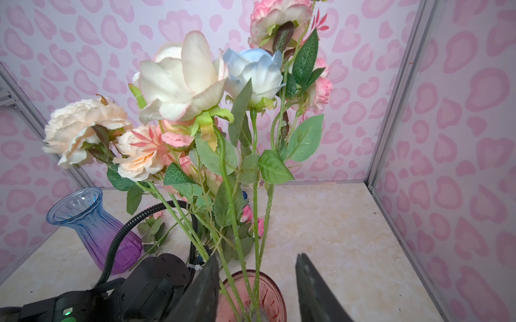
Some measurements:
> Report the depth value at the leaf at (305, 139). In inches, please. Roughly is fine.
Depth: 8 inches.
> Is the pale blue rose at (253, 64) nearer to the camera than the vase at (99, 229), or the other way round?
That's the pale blue rose.
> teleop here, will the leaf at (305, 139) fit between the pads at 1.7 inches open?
yep
